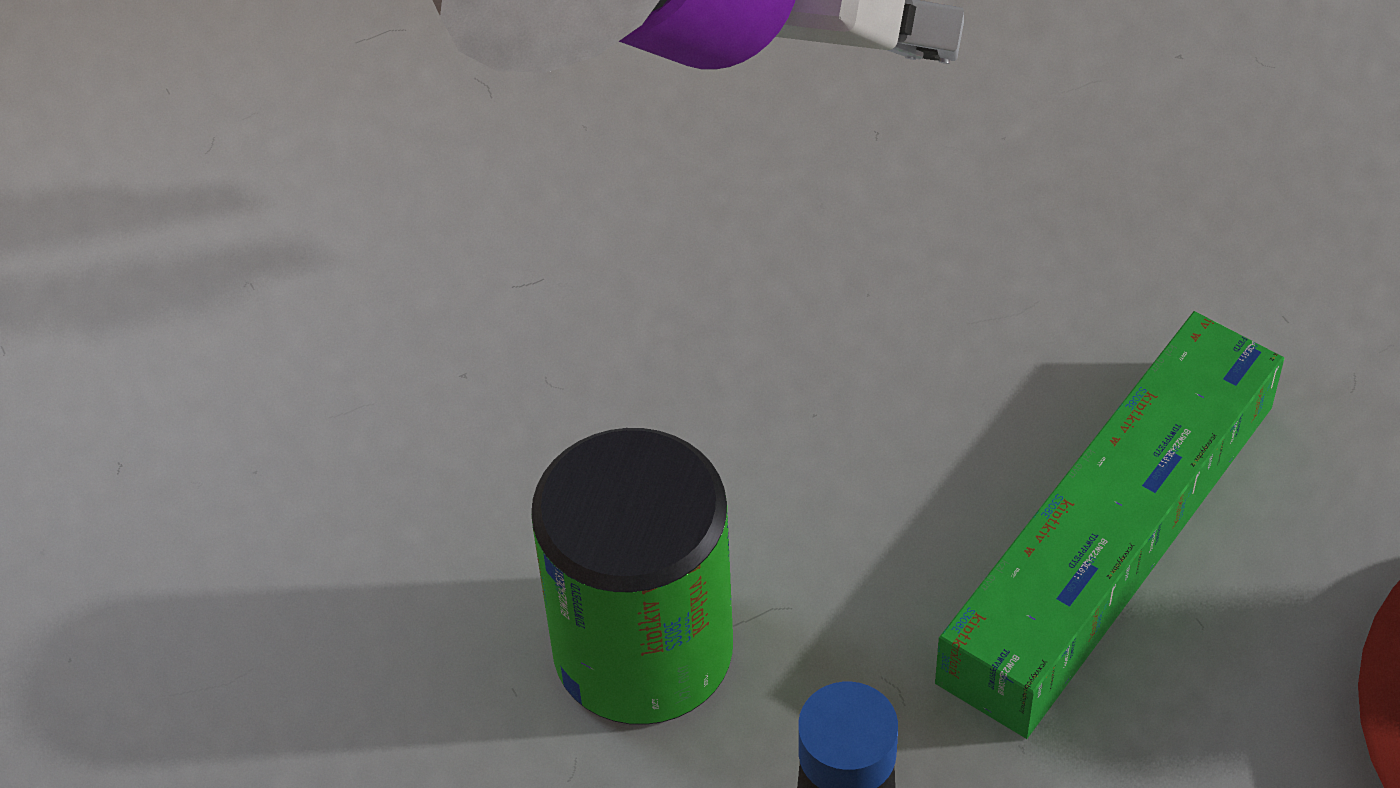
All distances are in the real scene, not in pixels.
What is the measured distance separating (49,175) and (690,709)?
426 millimetres

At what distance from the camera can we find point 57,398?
3.750 feet

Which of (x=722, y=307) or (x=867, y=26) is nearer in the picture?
(x=867, y=26)

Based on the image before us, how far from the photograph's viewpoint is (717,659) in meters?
1.024

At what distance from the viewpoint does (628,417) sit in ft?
3.696

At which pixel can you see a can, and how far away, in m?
(635, 574), 0.949 m

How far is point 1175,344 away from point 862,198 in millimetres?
178

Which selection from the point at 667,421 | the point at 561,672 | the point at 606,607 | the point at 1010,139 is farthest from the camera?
the point at 1010,139

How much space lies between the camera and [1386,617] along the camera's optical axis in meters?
1.027

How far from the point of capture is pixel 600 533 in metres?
0.960

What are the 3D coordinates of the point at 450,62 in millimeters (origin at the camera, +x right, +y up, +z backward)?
(-122, 162, -1256)

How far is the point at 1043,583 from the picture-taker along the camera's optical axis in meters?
1.025

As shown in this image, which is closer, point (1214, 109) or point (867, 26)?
point (867, 26)

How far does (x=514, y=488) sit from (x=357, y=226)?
16.9 cm

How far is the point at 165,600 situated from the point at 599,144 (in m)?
0.306

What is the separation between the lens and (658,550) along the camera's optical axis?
3.133 ft

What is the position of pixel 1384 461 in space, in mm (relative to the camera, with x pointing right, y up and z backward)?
(293, -29, -1100)

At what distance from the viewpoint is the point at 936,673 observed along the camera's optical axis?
1035 millimetres
